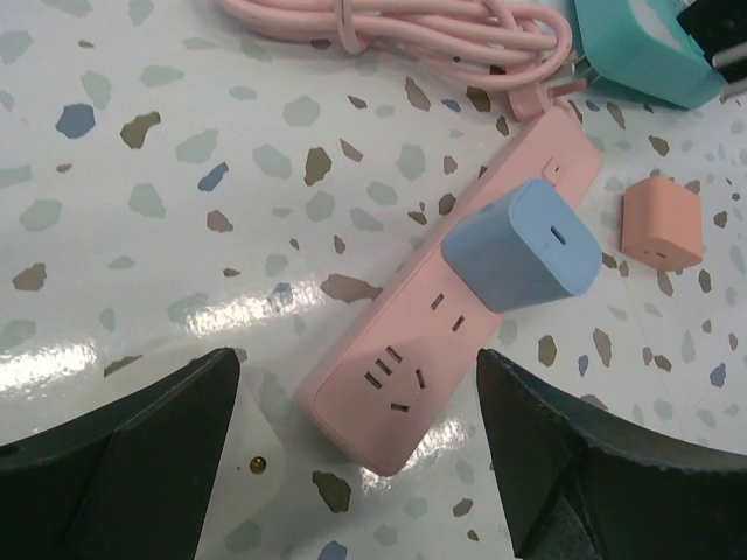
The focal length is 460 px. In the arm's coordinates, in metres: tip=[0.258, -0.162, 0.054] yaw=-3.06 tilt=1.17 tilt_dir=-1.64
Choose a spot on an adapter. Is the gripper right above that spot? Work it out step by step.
Adapter: at (385, 382)
Where the gripper would land: (344, 363)
Gap right in the image ≈ 0.016 m
Gap up in the image ≈ -0.006 m
Image right, in the arm's axes = (cos(yaw), sin(yaw)) = (cos(-3.06), sin(-3.06)) = (-0.997, -0.082)
Image up, in the arm's axes = (-sin(yaw), cos(yaw)) = (0.082, -0.997)
Move = gap right × image right + gap up × image up = 0.016 × (-0.997, -0.082) + (-0.006) × (0.082, -0.997) = (-0.016, 0.005) m
New position = tip + move = (0.258, -0.162) + (-0.016, 0.005) = (0.242, -0.157) m
Distance to move = √((-0.016)² + 0.005²) = 0.017 m
Lined up (within 0.02 m)? 0.017 < 0.02, so yes
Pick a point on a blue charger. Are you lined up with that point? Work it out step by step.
Blue charger: at (522, 251)
Where the gripper would land: (344, 363)
Gap right in the image ≈ 0.051 m
Gap up in the image ≈ 0.036 m
Image right, in the arm's axes = (cos(yaw), sin(yaw)) = (cos(-3.06), sin(-3.06)) = (-0.997, -0.082)
Image up, in the arm's axes = (-sin(yaw), cos(yaw)) = (0.082, -0.997)
Move = gap right × image right + gap up × image up = 0.051 × (-0.997, -0.082) + 0.036 × (0.082, -0.997) = (-0.048, -0.040) m
New position = tip + move = (0.258, -0.162) + (-0.048, -0.040) = (0.210, -0.202) m
Distance to move = √((-0.048)² + (-0.040)²) = 0.062 m
Lined up (within 0.02 m)? 0.062 ≥ 0.02, so no
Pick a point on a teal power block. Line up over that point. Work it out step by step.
Teal power block: at (639, 49)
Where the gripper would land: (344, 363)
Gap right in the image ≈ 0.163 m
Gap up in the image ≈ 0.182 m
Image right, in the arm's axes = (cos(yaw), sin(yaw)) = (cos(-3.06), sin(-3.06)) = (-0.997, -0.082)
Image up, in the arm's axes = (-sin(yaw), cos(yaw)) = (0.082, -0.997)
Move = gap right × image right + gap up × image up = 0.163 × (-0.997, -0.082) + 0.182 × (0.082, -0.997) = (-0.148, -0.195) m
New position = tip + move = (0.258, -0.162) + (-0.148, -0.195) = (0.110, -0.357) m
Distance to move = √((-0.148)² + (-0.195)²) = 0.245 m
Lined up before moving (within 0.02 m)? 0.245 ≥ 0.02, so no
